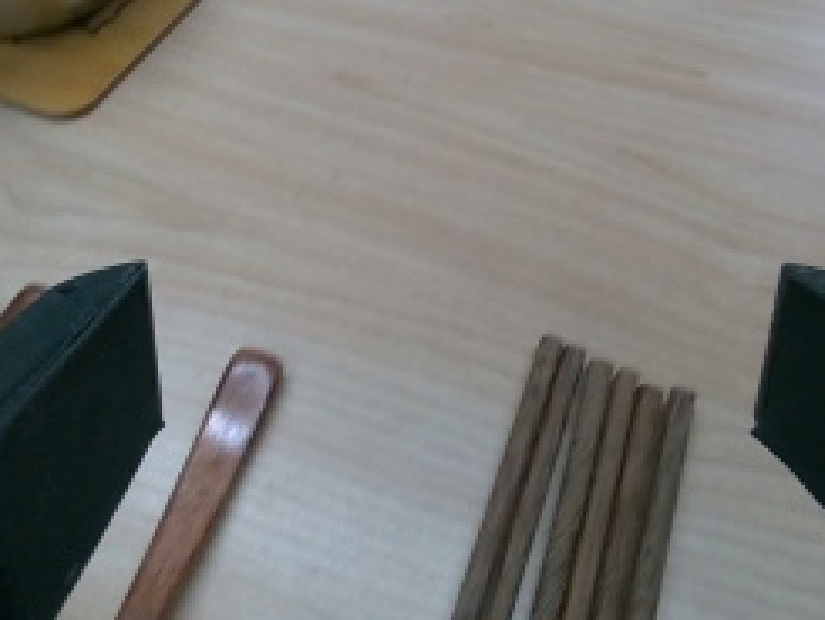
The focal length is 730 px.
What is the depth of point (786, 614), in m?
0.177
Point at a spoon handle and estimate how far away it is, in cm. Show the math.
Position in the image: (203, 493)
Endpoints: (168, 495), (221, 518)
Span in pixels = sqrt((221 - 168)^2 + (518 - 495)^2) = 58 px
Actual span: about 1.5 cm
Distance from the camera = focal length * actual span / span in pixels = 730 * 1.5 / 58 = 18.9 cm
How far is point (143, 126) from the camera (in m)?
0.279
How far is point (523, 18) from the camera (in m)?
0.323
